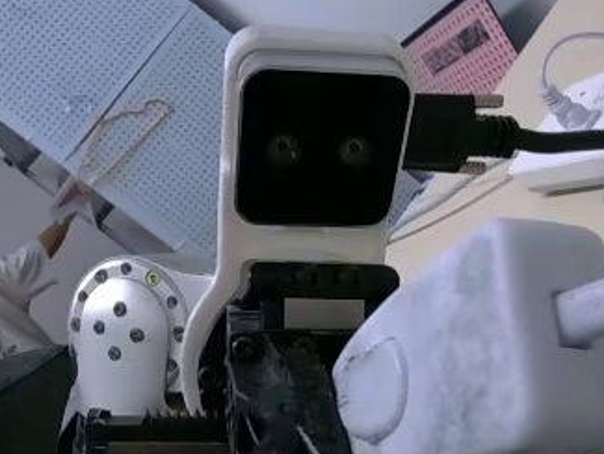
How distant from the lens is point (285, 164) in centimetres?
18.0

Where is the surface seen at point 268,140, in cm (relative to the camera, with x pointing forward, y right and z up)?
(17.6, -0.8, 2.0)

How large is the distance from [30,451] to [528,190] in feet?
1.835

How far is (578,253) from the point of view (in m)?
0.075

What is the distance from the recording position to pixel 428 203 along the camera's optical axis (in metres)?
0.761

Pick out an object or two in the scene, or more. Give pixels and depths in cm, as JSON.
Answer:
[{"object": "switch", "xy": [482, 365], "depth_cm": 7.3}]

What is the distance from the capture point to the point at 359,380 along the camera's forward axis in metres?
0.090

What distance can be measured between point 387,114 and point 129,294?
0.139m

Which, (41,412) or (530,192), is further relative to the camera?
(530,192)

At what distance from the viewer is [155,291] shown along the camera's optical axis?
275mm

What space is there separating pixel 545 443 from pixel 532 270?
1.7cm

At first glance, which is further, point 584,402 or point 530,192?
point 530,192

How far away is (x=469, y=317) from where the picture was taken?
0.248 feet

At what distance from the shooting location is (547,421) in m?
0.069

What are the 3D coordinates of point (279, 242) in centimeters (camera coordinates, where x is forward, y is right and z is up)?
(18.8, -0.6, -0.4)

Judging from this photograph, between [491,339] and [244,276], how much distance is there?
0.121 m

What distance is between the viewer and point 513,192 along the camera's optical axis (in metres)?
0.620

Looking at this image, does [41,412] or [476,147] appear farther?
[476,147]
